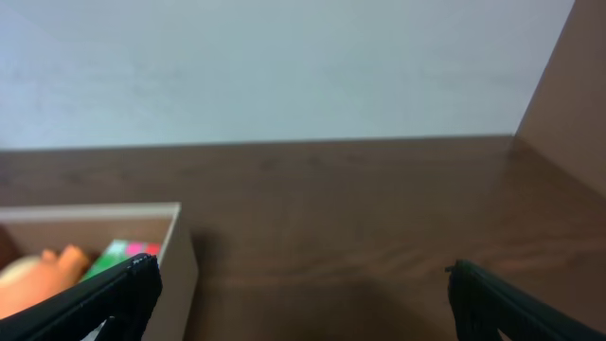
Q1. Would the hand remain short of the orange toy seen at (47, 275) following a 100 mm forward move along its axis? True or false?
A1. True

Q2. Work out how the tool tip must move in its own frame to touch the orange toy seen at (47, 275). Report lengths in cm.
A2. 22.0 cm left, then 12.2 cm down, then 12.9 cm forward

